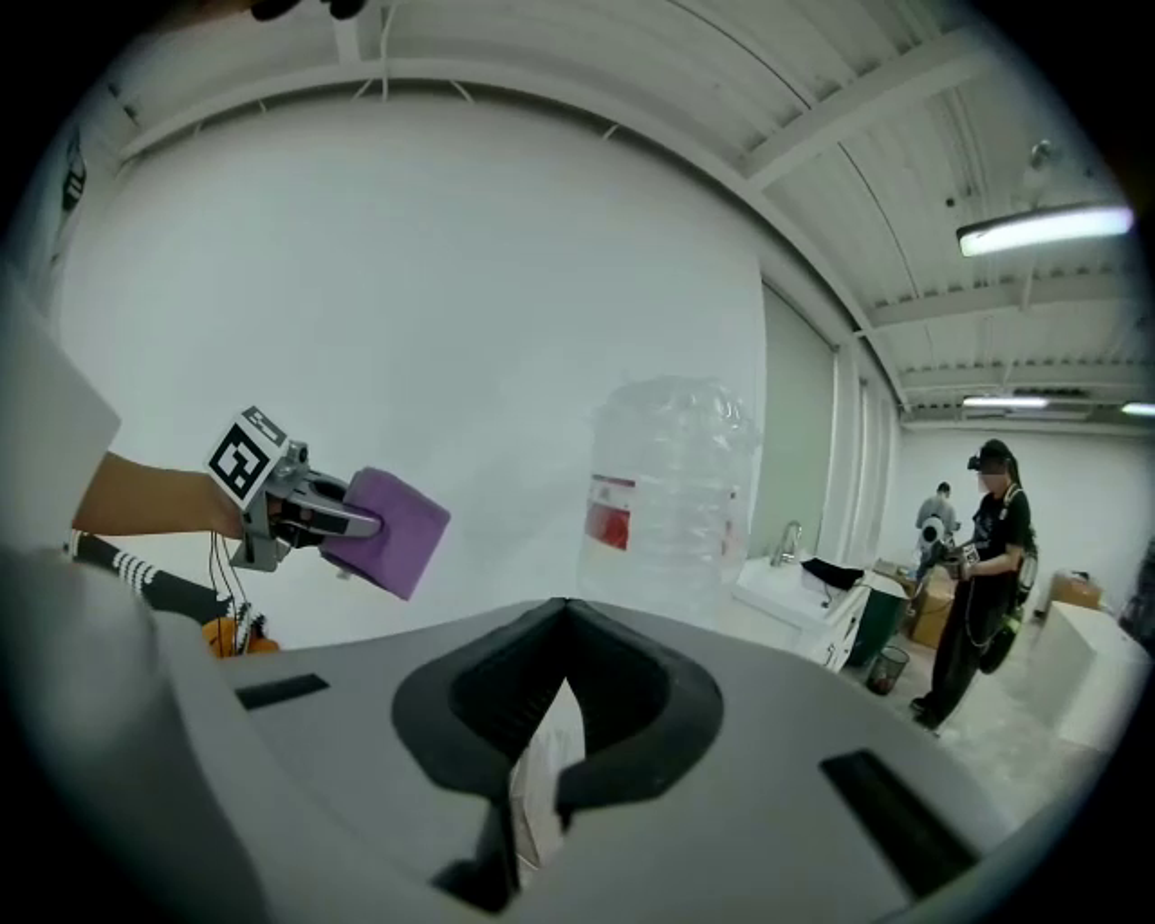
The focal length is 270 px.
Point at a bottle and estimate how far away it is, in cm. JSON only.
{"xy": [677, 489], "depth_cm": 34.3}
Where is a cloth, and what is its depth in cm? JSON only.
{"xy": [394, 529], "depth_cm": 26.9}
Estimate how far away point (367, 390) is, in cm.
58.5
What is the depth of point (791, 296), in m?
1.382
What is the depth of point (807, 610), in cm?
68.1
